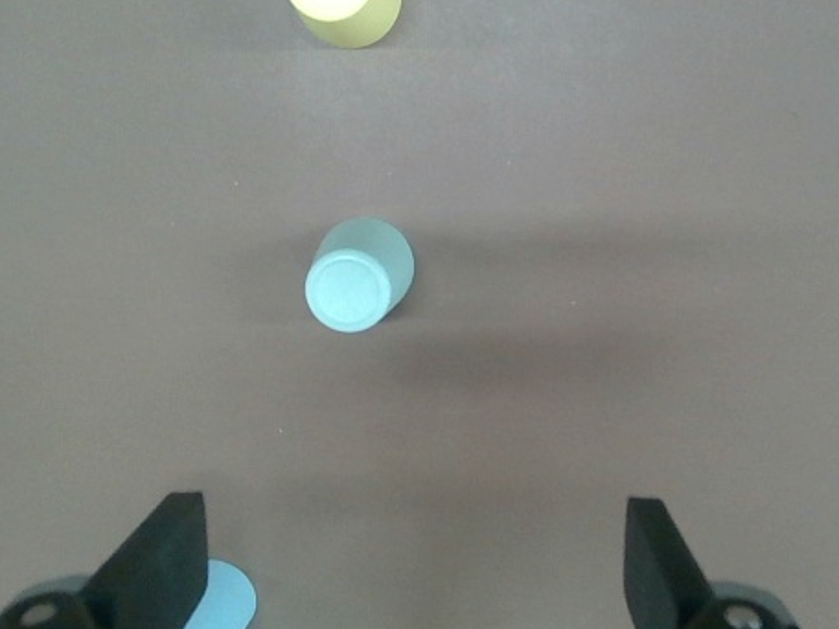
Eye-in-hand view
Determine whether the light blue cup seen at [365, 265] is narrower than 30 millimeters.
no
